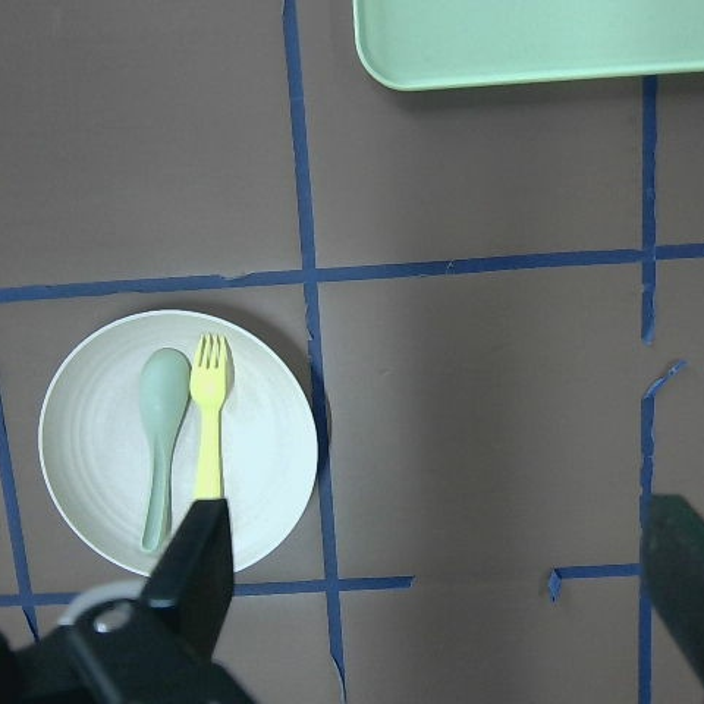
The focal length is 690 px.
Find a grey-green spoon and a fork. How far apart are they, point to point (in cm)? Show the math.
Grey-green spoon: pixel (166, 370), depth ≈ 48.7 cm
Fork: pixel (209, 385), depth ≈ 48.3 cm
Gap across the image ≈ 3.3 cm
Depth gap = 48.7 − 48.3 = 0.4 cm
Straight-line distance = √(gap across the image² + depth gap²) = √(3.3² + 0.4²) = 3.3 cm
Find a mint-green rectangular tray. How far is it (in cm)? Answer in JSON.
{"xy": [418, 44], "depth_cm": 45.2}
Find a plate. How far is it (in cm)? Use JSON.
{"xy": [91, 439], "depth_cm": 50.1}
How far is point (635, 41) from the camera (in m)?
0.45
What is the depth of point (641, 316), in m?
0.48
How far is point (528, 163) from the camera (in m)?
0.46
